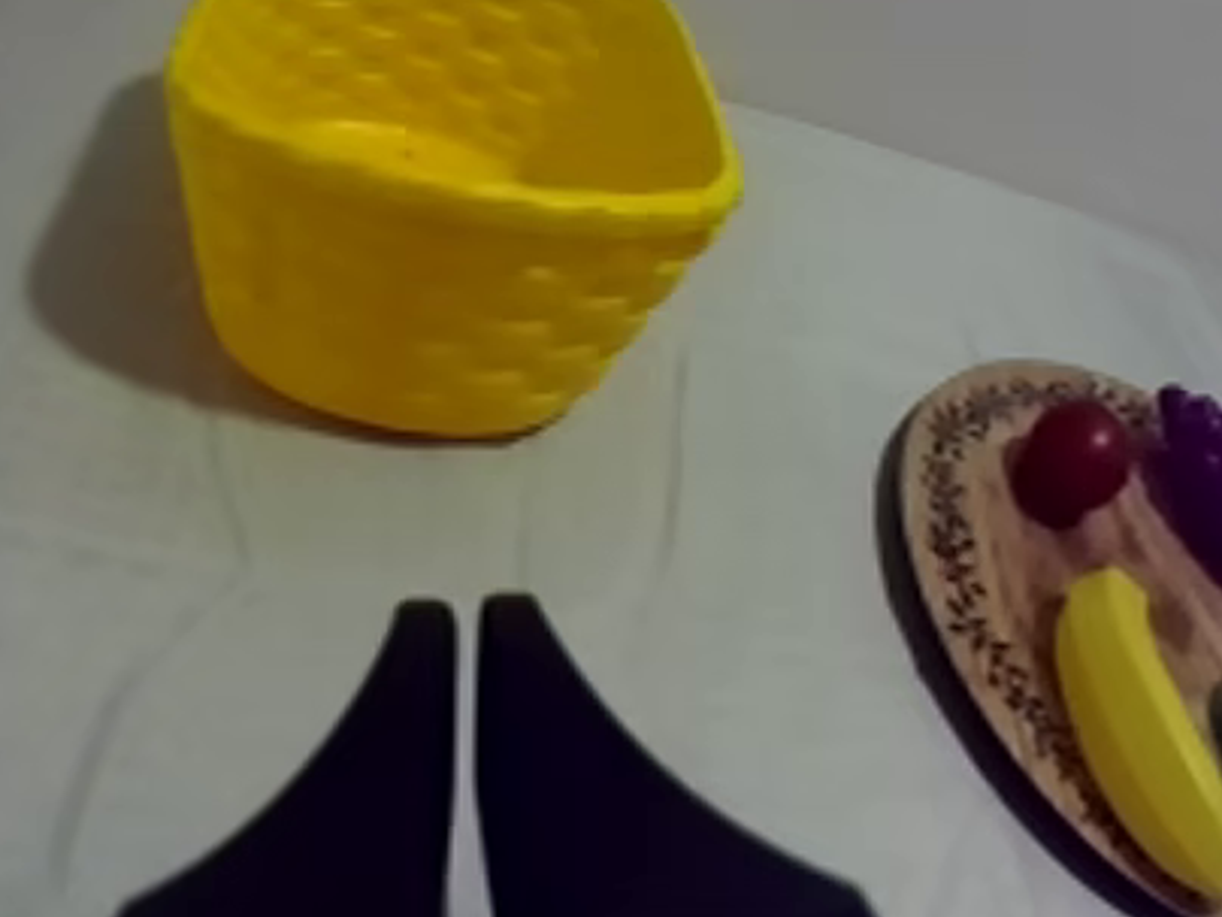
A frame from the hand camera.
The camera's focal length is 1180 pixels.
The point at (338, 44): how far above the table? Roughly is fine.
Its height is 2 inches.
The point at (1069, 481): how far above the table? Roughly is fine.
Its height is 1 inch.
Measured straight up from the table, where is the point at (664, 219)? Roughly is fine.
It's 4 inches up.
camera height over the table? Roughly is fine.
It's 11 inches up.
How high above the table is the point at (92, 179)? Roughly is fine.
It's 0 inches up.
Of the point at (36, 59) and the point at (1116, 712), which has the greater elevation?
The point at (1116, 712) is higher.
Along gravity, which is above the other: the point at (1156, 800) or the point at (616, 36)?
It's the point at (616, 36).
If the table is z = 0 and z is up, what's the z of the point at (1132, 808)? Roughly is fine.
Its height is 1 inch.
